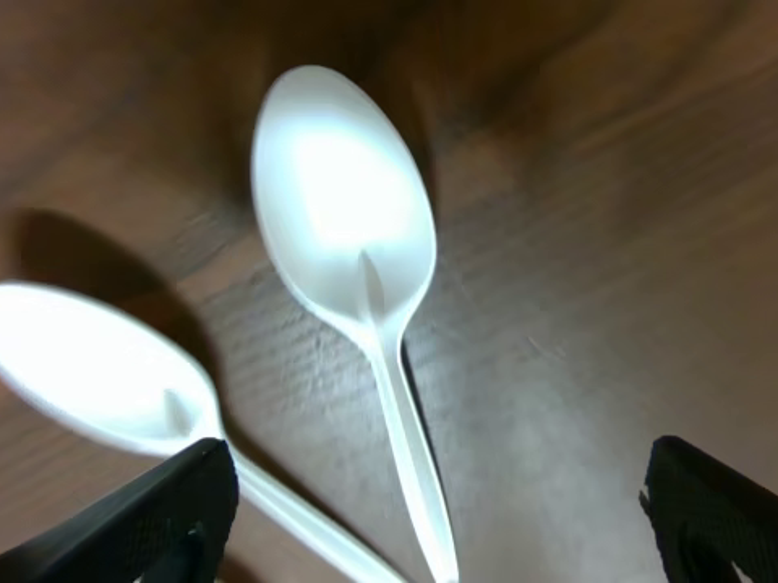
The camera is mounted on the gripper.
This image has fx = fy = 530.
1. In image terms, is the white spoon at (344, 216) left of the end effector?
yes
2. I want to point straight at the white spoon at (344, 216). In my camera view, up or down?
up
3. Where along the depth axis is the white spoon at (344, 216), counting from the camera? Round it.
12 centimeters
